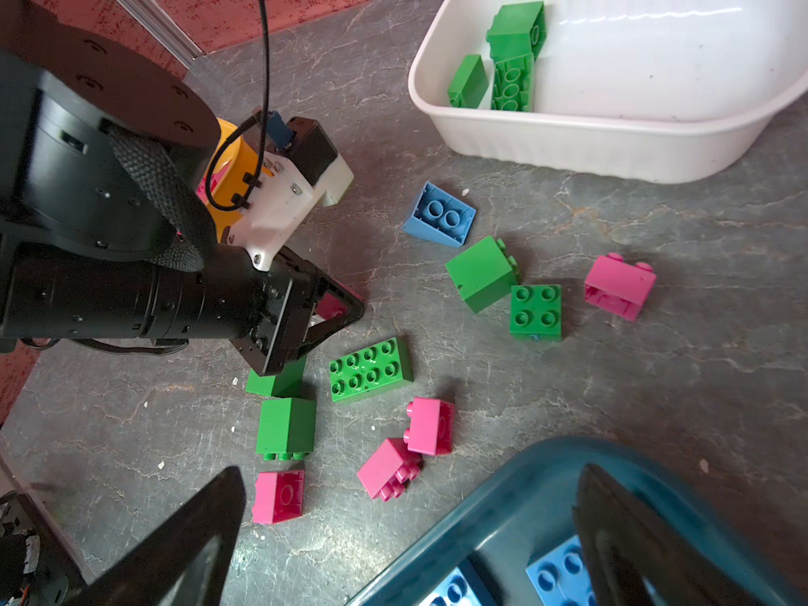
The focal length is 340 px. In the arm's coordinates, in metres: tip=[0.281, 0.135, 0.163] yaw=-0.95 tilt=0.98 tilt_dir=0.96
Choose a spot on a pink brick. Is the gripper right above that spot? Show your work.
Pink brick: pixel (432, 413)
Spot straight below the gripper: (478, 476)
Error right in the image: about -0.036 m
Error up in the image: about 0.033 m
Image right, in the arm's axes = (cos(yaw), sin(yaw)) = (cos(-0.95), sin(-0.95)) = (0.582, -0.813)
Image up, in the arm's axes = (-sin(yaw), cos(yaw)) = (0.813, 0.582)
Move = error right * image right + error up * image up = -0.036 * (0.582, -0.813) + 0.033 * (0.813, 0.582) = (0.006, 0.048) m
New position = tip + move = (0.281, 0.135) + (0.006, 0.048) = (0.287, 0.183) m
Length of the move = sqrt(0.006^2 + 0.048^2) = 0.048 m
Lined up (within 0.02 m)? 0.048 >= 0.02, so no
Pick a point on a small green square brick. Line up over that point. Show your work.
Small green square brick: pixel (287, 417)
Spot straight below the gripper: (478, 476)
Error right in the image: about -0.156 m
Error up in the image: about 0.036 m
Image right, in the arm's axes = (cos(yaw), sin(yaw)) = (cos(-0.95), sin(-0.95)) = (0.582, -0.813)
Image up, in the arm's axes = (-sin(yaw), cos(yaw)) = (0.813, 0.582)
Move = error right * image right + error up * image up = -0.156 * (0.582, -0.813) + 0.036 * (0.813, 0.582) = (-0.062, 0.148) m
New position = tip + move = (0.281, 0.135) + (-0.062, 0.148) = (0.219, 0.283) m
Length of the move = sqrt((-0.062)^2 + 0.148^2) = 0.160 m
Already lined up (within 0.02 m)? 0.160 >= 0.02, so no
